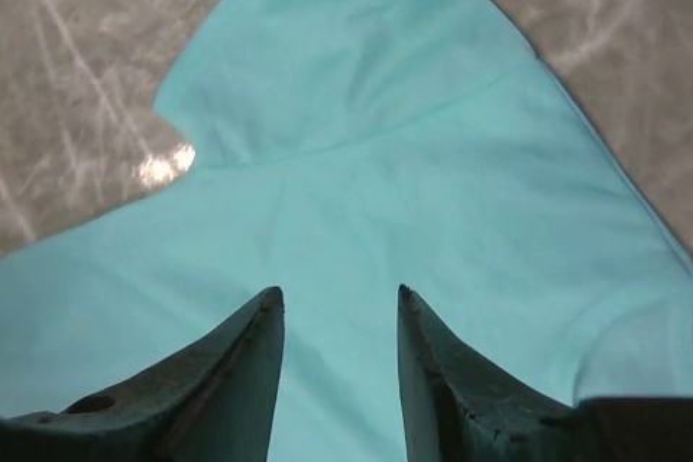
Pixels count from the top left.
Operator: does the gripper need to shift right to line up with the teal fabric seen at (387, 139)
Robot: Yes.
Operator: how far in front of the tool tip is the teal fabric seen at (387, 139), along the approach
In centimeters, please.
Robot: 14.6 centimeters.
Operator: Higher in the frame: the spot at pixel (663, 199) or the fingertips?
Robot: The spot at pixel (663, 199).
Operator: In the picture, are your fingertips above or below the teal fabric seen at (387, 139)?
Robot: Below.
